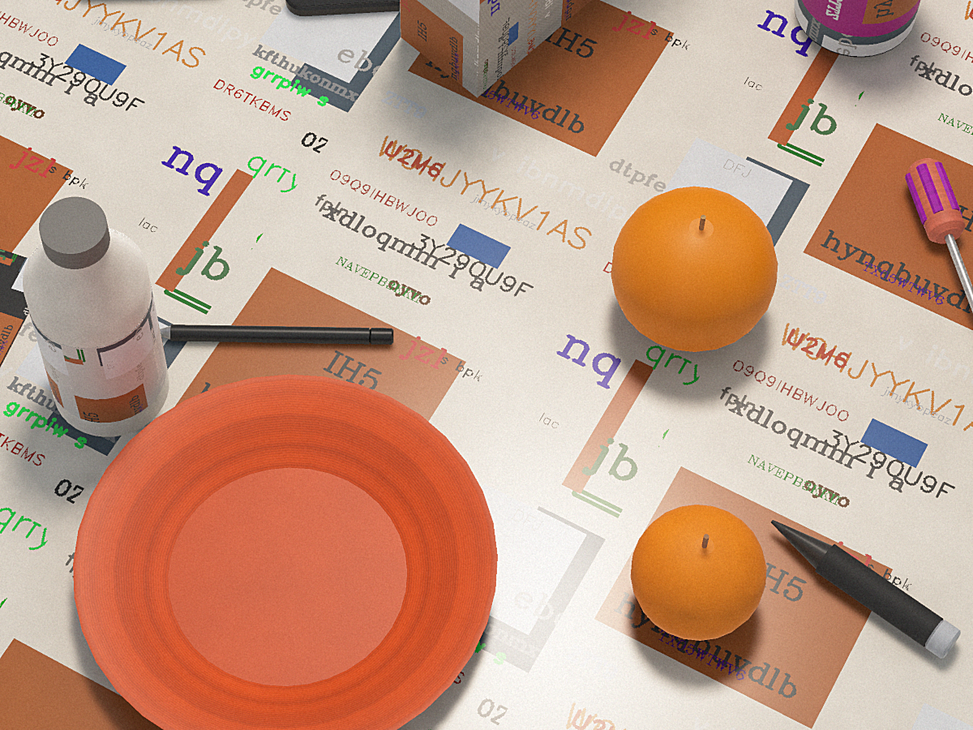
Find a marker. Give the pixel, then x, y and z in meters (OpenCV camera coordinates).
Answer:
[875, 592], at (0.182, 0.107, 1.156)

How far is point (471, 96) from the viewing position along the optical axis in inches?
51.55

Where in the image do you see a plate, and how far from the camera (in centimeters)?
(285, 560), 117.1 centimeters

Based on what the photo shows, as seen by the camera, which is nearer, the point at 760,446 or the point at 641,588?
the point at 641,588

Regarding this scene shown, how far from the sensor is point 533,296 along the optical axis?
4.101 ft

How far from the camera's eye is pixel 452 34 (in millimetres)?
1281

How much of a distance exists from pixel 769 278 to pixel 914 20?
214 mm

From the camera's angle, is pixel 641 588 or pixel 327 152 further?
pixel 327 152

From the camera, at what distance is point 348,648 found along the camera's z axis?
1.150 metres

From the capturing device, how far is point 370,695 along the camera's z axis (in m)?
1.131

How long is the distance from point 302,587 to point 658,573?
171 millimetres

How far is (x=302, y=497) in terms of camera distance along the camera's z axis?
1.188 m

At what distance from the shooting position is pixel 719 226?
118.4 cm

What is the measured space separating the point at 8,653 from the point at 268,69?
353 millimetres

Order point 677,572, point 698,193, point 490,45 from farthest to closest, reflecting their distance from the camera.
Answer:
1. point 490,45
2. point 698,193
3. point 677,572

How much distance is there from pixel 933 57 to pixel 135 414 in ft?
1.549

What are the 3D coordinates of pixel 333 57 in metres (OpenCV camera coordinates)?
(-0.082, -0.165, 1.320)

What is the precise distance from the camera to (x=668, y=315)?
1185 millimetres

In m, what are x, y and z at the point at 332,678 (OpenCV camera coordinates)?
(-0.072, 0.145, 1.142)
